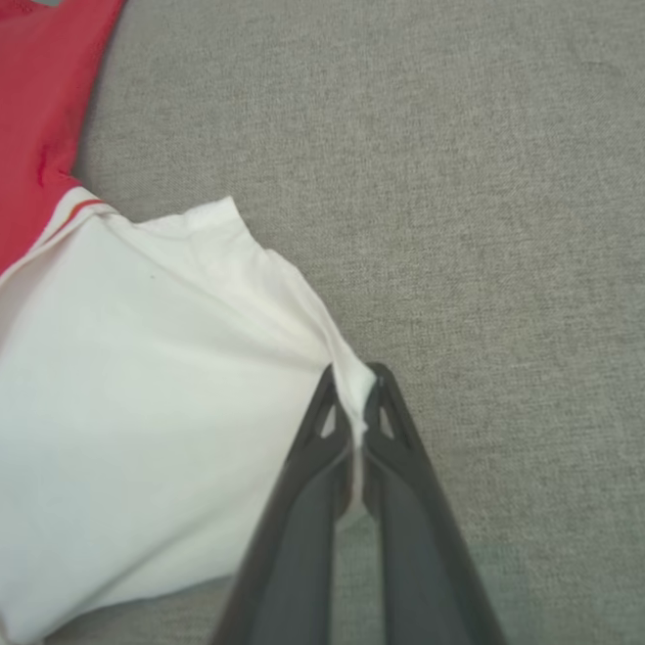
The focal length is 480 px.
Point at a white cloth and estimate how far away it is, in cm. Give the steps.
Pixel: (160, 341)
Opposite edges: (85, 220), (213, 576)
Apparent size = sqrt((213 - 85)^2 + (576 - 220)^2) = 378 px
True size: about 12.5 cm
Distance from the camera = focal length * true size / apparent size = 480 * 12.5 / 378 = 15.9 cm
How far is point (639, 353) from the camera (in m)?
0.140
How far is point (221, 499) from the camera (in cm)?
13.5
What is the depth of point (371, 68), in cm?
19.9
